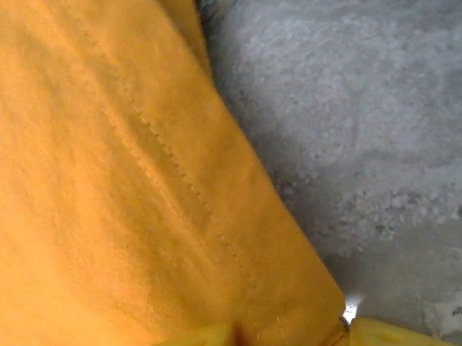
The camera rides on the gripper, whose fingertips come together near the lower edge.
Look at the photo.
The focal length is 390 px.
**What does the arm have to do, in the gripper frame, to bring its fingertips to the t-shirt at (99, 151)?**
0.050 m left, then 0.039 m up, then 0.025 m forward.

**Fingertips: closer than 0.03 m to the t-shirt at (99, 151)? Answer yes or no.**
No.

